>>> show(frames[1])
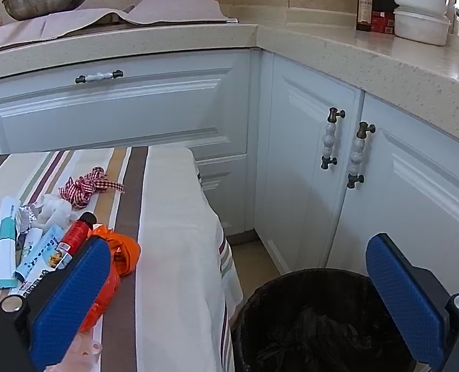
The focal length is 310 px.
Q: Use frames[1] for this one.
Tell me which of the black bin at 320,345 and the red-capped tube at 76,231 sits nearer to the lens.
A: The red-capped tube.
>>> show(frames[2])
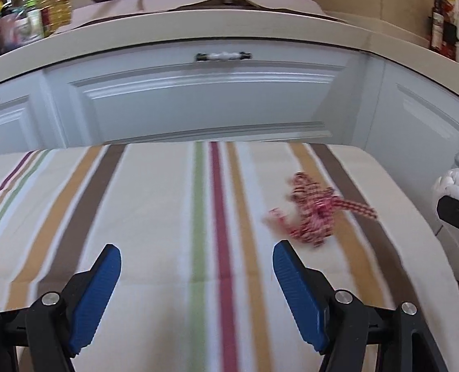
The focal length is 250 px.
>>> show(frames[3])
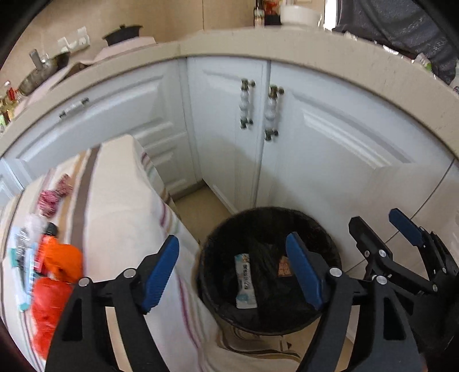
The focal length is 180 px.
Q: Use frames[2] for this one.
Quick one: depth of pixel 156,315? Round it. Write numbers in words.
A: Fifteen centimetres.
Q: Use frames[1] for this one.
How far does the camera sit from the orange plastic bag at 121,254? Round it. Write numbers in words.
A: Twenty-seven centimetres.
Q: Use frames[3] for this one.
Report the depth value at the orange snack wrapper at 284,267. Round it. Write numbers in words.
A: Thirty-eight centimetres.
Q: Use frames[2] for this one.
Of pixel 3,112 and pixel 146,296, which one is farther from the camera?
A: Pixel 3,112.
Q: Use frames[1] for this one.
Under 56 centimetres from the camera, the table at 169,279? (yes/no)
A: Yes.
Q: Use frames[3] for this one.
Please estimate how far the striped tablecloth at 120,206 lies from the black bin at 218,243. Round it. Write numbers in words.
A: Twenty-three centimetres.
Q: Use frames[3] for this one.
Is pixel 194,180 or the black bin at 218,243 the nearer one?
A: The black bin at 218,243.
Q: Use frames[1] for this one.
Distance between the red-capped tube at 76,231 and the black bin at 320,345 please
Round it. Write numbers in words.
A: Forty-three centimetres.
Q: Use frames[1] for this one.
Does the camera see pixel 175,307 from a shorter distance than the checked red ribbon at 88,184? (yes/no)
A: Yes.
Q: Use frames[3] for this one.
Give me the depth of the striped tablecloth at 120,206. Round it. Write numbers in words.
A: Seventeen centimetres.
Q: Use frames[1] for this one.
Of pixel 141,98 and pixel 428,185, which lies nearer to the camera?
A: Pixel 428,185.
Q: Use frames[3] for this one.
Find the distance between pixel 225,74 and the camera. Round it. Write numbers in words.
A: Thirty-seven centimetres.
